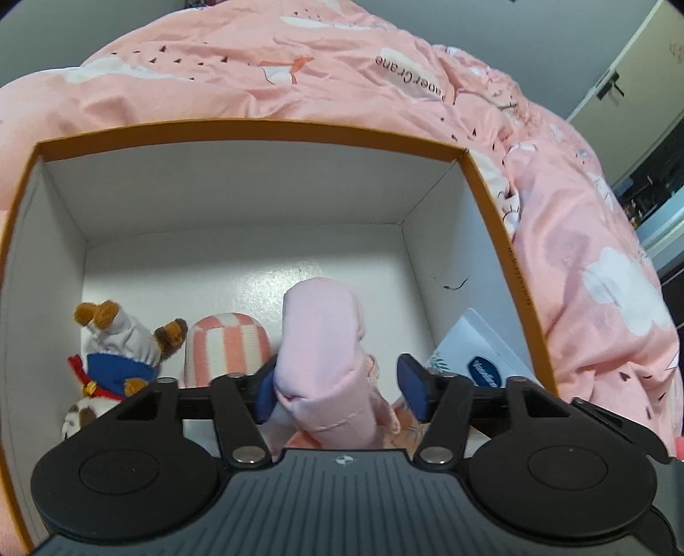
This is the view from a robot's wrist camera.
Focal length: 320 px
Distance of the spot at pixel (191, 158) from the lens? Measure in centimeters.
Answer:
Approx. 17 cm
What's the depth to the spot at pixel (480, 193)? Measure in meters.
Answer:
Approx. 0.21 m
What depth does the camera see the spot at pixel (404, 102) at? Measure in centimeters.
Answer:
Approx. 51 cm
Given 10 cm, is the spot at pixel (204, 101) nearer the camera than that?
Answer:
No
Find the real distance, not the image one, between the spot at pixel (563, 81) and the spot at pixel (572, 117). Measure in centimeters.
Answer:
Approx. 26 cm
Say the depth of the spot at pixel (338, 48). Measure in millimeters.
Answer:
Approx. 481 mm
